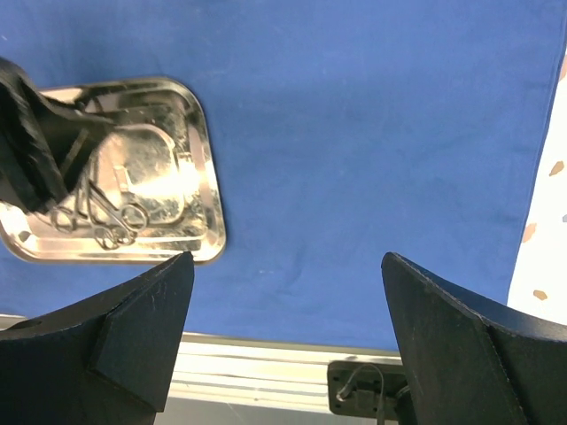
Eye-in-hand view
required lateral move for the blue cloth seen at (376,127) - right
end effector to the blue cloth seen at (376,127) axial - 0.13 metres
